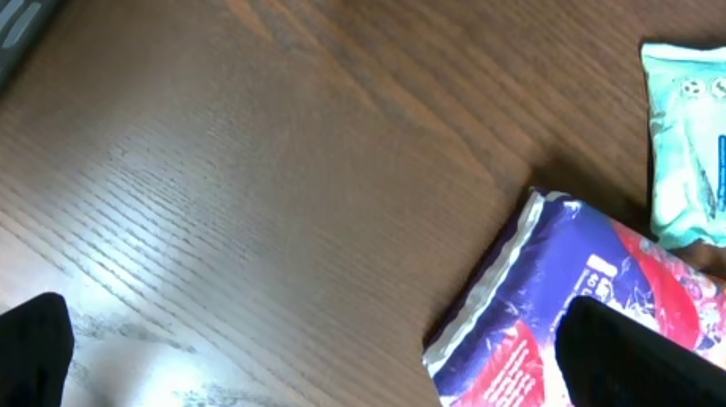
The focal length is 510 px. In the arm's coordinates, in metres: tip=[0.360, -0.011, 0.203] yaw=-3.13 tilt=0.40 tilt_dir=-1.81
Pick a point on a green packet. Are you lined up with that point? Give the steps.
Green packet: at (720, 89)
Going straight down, the gripper lands at: (272, 175)
Error right in the picture ≈ 0.255 m
Error up in the picture ≈ 0.053 m
Picture right, in the arm's axes = (cos(yaw), sin(yaw)) = (cos(-3.13), sin(-3.13)) = (-1.000, -0.012)
Picture up, in the arm's axes = (-sin(yaw), cos(yaw)) = (0.012, -1.000)
Move = error right × picture right + error up × picture up = 0.255 × (-1.000, -0.012) + 0.053 × (0.012, -1.000) = (-0.254, -0.056) m
Target = tip + move = (0.360, -0.011) + (-0.254, -0.056) = (0.106, -0.067) m
Distance to move = √((-0.254)² + (-0.056)²) = 0.260 m
Lined up (within 0.02 m)? 0.260 ≥ 0.02, so no
